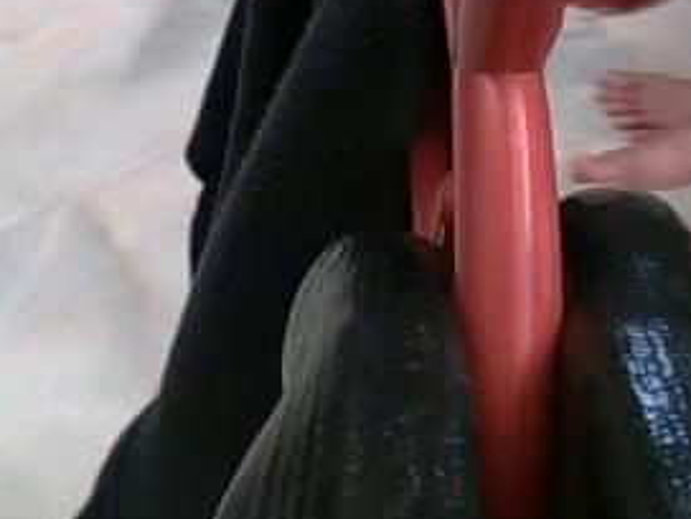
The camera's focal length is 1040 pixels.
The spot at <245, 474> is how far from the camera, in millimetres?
It's roughly 66 millimetres from the lens.
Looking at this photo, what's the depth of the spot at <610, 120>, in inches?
The camera is 42.2 inches from the spot at <610, 120>.
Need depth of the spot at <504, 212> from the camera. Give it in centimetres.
It's 7.7 centimetres away.
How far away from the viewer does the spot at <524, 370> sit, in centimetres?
I'd estimate 7.3 centimetres.
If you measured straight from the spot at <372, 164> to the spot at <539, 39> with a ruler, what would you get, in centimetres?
It comes to 4.7 centimetres.
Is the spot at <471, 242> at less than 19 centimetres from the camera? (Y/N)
Y
